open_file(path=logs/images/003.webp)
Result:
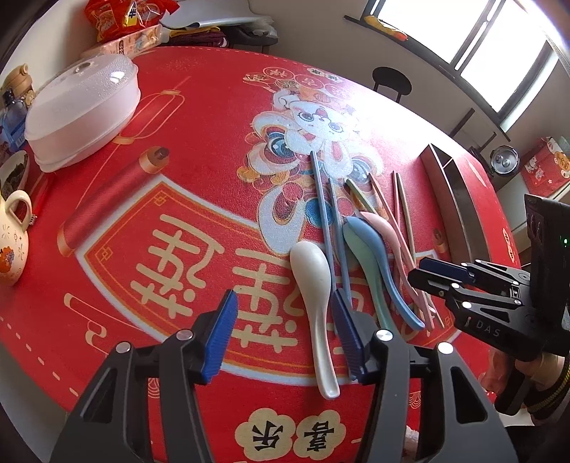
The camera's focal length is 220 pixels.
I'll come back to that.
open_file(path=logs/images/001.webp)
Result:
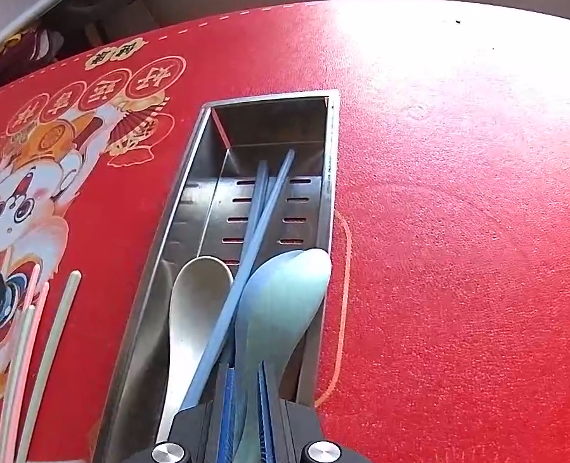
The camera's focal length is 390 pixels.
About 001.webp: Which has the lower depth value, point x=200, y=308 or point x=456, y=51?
point x=200, y=308
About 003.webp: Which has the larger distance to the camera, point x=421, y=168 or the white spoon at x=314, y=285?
point x=421, y=168
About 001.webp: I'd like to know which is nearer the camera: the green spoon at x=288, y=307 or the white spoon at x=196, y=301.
the green spoon
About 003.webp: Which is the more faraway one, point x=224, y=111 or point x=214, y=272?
point x=224, y=111
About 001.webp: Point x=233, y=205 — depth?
0.263 m
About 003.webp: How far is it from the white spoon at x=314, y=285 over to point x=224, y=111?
0.285 m
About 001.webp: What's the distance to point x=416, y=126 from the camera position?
0.278 m
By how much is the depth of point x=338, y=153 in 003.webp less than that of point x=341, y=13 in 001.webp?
0.105 m
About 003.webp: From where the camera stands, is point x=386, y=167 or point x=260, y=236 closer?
point x=260, y=236
